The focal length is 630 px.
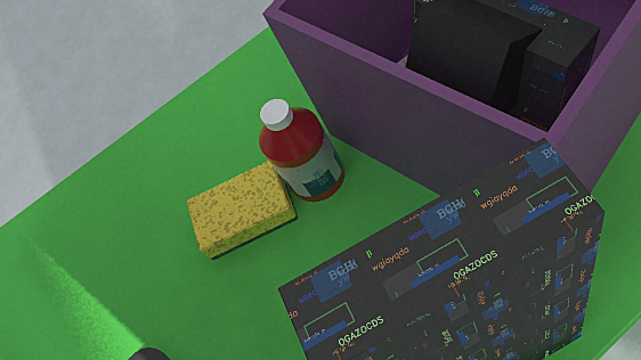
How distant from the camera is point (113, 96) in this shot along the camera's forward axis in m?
1.792

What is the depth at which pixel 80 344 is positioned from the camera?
2.434 ft

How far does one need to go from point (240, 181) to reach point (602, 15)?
0.481 m

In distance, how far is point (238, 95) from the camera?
84.5 centimetres

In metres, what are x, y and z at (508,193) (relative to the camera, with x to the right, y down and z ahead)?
(0.109, 0.008, 0.357)

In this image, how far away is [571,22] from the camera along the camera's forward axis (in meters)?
0.568

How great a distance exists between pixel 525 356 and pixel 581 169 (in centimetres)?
17.1

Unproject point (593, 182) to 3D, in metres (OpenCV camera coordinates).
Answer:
(0.282, 0.004, 0.622)

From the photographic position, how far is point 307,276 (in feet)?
1.222

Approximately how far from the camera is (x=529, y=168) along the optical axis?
35.9 cm

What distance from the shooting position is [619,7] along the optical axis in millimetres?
724

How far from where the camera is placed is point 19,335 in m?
0.772

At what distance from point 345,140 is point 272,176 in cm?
9.7
